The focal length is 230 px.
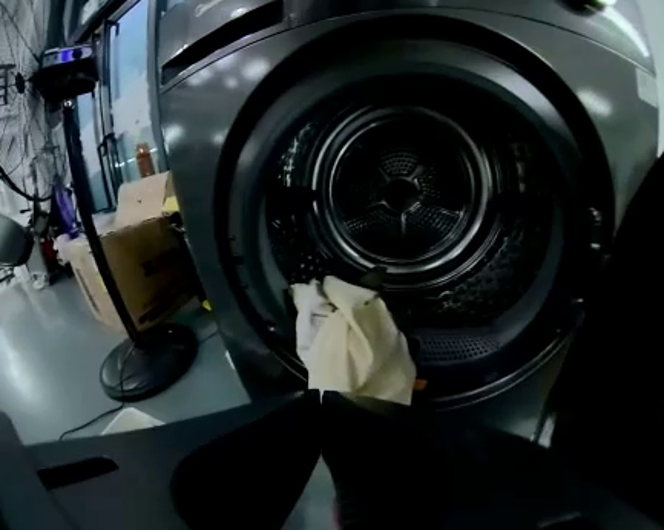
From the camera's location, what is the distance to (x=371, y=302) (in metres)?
0.337

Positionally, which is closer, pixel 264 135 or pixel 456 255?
pixel 264 135

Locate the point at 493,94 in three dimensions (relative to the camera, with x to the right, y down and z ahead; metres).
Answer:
(0.141, -0.151, 0.156)

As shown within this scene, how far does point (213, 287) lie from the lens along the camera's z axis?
325 mm

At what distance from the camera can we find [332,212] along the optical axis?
71.0 cm

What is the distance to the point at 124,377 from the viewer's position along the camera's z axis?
0.576m

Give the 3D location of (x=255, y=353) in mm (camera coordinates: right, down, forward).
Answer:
(-128, 147, 359)

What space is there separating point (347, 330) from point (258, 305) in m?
0.134

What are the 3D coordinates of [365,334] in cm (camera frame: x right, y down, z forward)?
(4.2, 8.5, 27.5)

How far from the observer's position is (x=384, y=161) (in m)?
0.632

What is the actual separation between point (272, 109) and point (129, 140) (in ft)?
7.443

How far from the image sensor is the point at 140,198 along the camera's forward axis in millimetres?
1022

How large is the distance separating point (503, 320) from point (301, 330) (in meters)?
0.298

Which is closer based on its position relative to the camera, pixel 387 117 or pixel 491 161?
pixel 491 161

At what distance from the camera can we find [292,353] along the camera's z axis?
0.342 meters

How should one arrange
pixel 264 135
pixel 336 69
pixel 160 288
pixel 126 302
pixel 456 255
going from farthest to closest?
pixel 160 288 → pixel 126 302 → pixel 456 255 → pixel 264 135 → pixel 336 69

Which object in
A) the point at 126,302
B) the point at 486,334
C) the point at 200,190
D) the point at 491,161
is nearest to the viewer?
the point at 200,190

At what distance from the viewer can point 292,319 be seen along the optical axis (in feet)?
1.087

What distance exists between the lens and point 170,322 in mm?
914

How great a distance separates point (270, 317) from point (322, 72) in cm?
30.7

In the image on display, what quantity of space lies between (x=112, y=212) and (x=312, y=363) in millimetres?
1659

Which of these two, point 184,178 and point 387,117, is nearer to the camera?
point 184,178

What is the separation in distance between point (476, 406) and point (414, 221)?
0.514 meters
